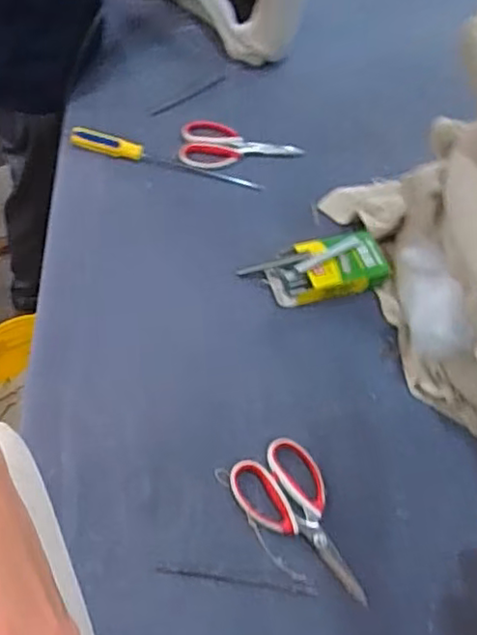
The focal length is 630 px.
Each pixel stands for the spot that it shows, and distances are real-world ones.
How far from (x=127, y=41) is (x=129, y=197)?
0.39m

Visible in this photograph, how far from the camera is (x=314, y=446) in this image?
752mm

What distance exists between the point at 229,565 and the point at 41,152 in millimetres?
842

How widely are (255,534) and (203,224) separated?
18.06 inches

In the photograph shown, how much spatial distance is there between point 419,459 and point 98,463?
1.228 feet

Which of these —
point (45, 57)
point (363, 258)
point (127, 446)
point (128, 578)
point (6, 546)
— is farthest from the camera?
point (45, 57)

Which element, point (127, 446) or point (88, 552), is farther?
point (127, 446)

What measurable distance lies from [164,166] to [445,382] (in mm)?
515

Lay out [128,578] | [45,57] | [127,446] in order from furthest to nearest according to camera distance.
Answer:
[45,57] > [127,446] > [128,578]

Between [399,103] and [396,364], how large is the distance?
493 mm

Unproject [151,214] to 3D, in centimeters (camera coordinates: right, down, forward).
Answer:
(-13.8, -15.3, 94.3)

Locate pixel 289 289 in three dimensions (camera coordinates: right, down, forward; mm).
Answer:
(61, -36, 875)

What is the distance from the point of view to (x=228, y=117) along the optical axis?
1106mm

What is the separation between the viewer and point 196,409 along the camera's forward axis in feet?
2.55

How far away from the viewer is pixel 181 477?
0.72 metres

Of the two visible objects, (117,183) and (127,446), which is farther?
(117,183)

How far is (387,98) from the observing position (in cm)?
112.1

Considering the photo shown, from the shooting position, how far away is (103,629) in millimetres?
620

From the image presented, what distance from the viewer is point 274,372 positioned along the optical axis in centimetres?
81.4

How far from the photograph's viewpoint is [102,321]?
853 mm

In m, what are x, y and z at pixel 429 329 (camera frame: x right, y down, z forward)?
(0.209, 0.016, 0.762)

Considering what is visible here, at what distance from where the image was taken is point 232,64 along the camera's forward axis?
1.14m

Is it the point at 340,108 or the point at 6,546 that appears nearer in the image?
the point at 6,546
